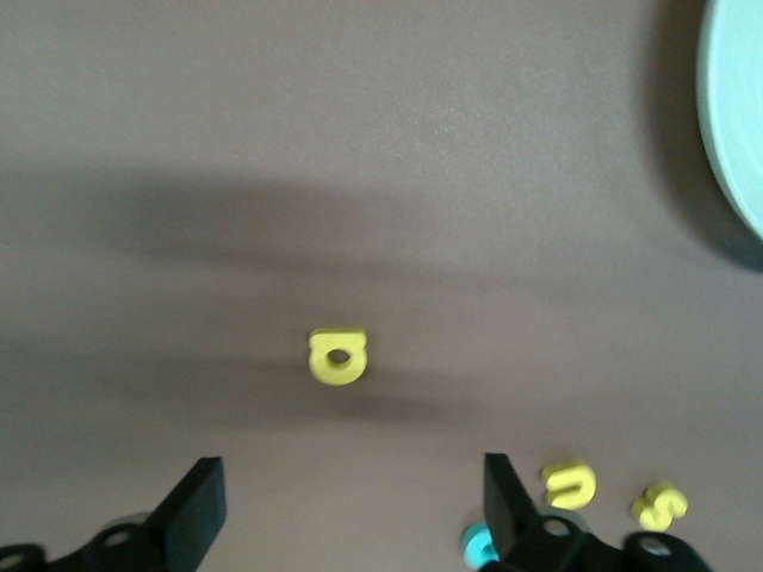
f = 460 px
Q1. Which gripper-frame move puts the fingers right at the blue plate at pixel (730, 66)? A rough figure will do. Use a full sentence.
A1. From the current fingertip position, the blue plate at pixel (730, 66) is reached by moving 14cm to the right, 15cm up and 2cm forward.

